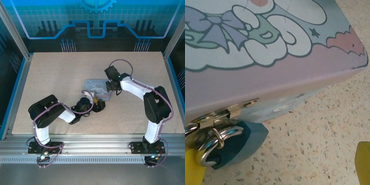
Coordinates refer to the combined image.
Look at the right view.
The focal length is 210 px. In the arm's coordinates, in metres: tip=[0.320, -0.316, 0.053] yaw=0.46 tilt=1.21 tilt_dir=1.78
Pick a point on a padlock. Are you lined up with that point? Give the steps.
Padlock: pixel (231, 146)
Going straight down, the gripper lands at: (240, 171)
Offset right in the picture ~ -0.021 m
Offset up in the picture ~ 0.000 m
Picture right, in the arm's axes = (cos(yaw), sin(yaw)) = (cos(0.46), sin(0.46)) = (0.896, 0.444)
Picture up, in the arm's axes = (-sin(yaw), cos(yaw)) = (-0.444, 0.896)
Move = offset right * picture right + offset up * picture up = -0.021 * (0.896, 0.444) + 0.000 * (-0.444, 0.896) = (-0.019, -0.009) m
Target = tip + move = (0.320, -0.316) + (-0.019, -0.009) = (0.301, -0.325) m
Length of the move = sqrt((-0.019)**2 + (-0.009)**2) = 0.021 m
Lined up (within 0.02 m)? 0.021 >= 0.02, so no
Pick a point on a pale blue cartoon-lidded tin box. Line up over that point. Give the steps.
Pale blue cartoon-lidded tin box: pixel (212, 26)
Going straight down, the gripper lands at: (240, 171)
Offset right in the picture ~ -0.047 m
Offset up in the picture ~ 0.019 m
Picture right, in the arm's axes = (cos(yaw), sin(yaw)) = (cos(0.46), sin(0.46)) = (0.896, 0.444)
Picture up, in the arm's axes = (-sin(yaw), cos(yaw)) = (-0.444, 0.896)
Move = offset right * picture right + offset up * picture up = -0.047 * (0.896, 0.444) + 0.019 * (-0.444, 0.896) = (-0.051, -0.004) m
Target = tip + move = (0.320, -0.316) + (-0.051, -0.004) = (0.269, -0.320) m
Length of the move = sqrt((-0.051)**2 + (-0.004)**2) = 0.051 m
Lined up already (within 0.02 m)? 0.051 >= 0.02, so no
